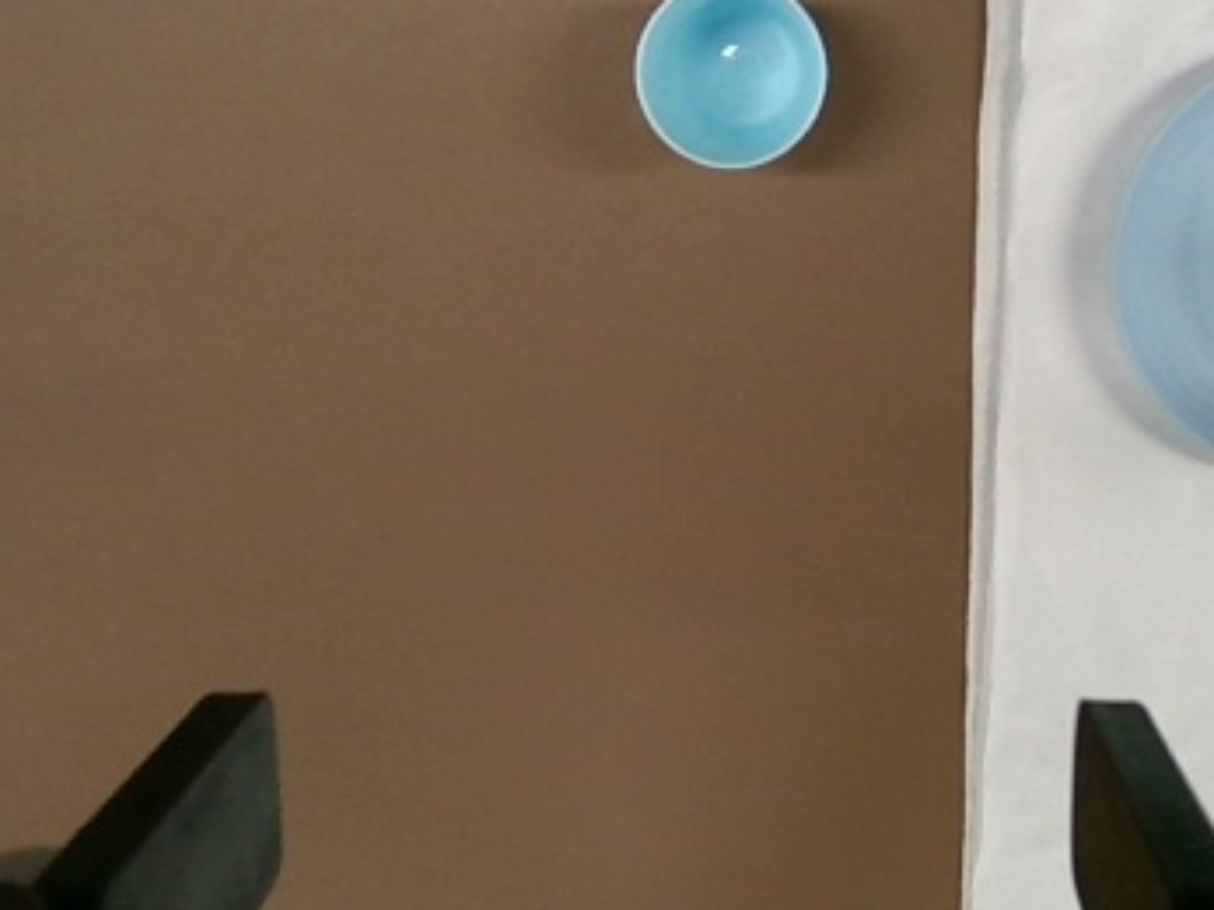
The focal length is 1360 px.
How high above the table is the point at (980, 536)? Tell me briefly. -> It's 0.000 metres up.
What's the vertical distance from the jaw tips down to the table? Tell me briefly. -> The drop is 0.476 metres.
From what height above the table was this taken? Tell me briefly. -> It's 0.629 metres up.
